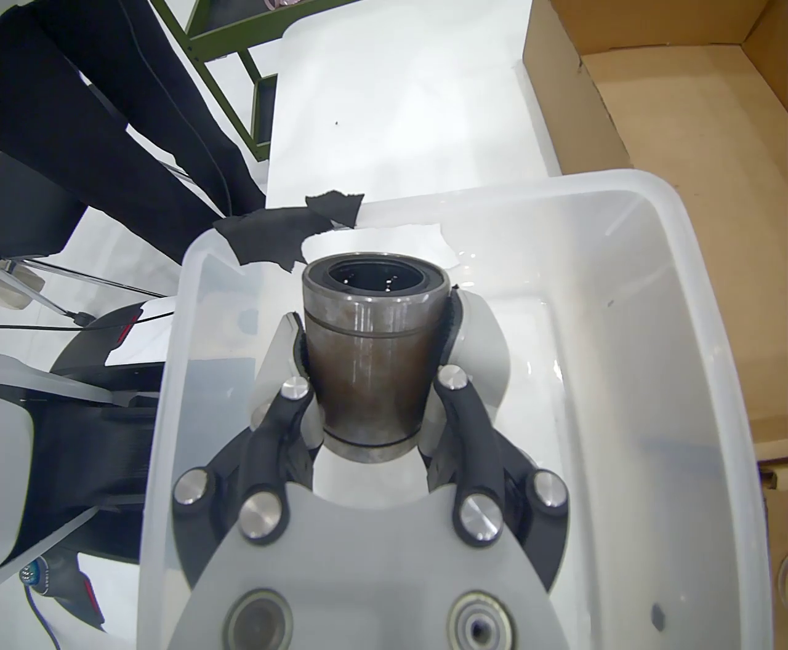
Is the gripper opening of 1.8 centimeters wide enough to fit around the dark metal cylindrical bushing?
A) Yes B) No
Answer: B
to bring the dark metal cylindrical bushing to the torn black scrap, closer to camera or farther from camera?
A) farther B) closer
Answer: A
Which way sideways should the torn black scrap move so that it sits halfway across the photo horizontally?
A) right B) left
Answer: A
